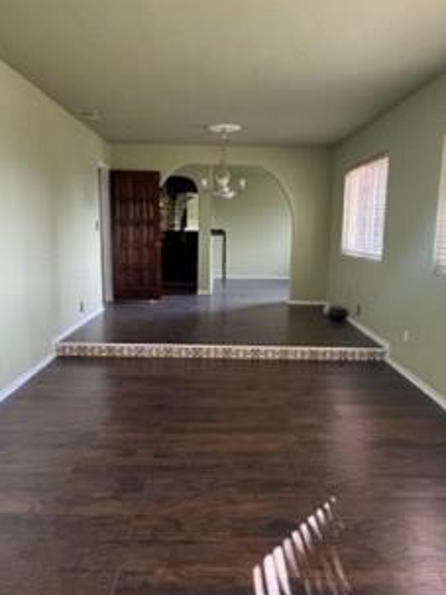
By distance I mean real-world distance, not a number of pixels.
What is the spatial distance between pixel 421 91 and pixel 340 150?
3.01m

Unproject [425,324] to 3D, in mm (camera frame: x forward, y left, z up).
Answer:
(4232, -1664, -245)

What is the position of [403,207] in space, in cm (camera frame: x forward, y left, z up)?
(481, -167, 81)

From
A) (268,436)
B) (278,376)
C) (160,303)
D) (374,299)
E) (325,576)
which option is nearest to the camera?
(325,576)

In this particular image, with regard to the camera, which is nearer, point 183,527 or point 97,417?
point 183,527

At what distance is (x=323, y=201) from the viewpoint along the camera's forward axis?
794 cm

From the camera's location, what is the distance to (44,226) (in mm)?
4699

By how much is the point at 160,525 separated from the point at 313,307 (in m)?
5.90

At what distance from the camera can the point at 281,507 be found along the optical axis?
2.39 metres

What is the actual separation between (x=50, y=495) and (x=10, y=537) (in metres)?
0.35

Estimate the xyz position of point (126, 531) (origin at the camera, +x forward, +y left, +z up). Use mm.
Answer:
(2161, 420, -1024)

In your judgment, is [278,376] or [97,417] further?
[278,376]

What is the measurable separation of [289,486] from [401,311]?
2.70m

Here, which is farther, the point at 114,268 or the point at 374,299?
the point at 114,268

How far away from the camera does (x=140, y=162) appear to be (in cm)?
770

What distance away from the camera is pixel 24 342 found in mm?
4219

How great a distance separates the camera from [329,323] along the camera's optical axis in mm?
6585

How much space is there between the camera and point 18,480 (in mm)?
2595

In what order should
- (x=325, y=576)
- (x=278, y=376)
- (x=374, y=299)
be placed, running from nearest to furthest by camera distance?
1. (x=325, y=576)
2. (x=278, y=376)
3. (x=374, y=299)

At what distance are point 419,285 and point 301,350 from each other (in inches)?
50.9

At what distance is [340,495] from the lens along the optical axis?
2.51 meters

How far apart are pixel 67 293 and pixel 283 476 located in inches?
141

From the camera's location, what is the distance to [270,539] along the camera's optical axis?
84.0 inches
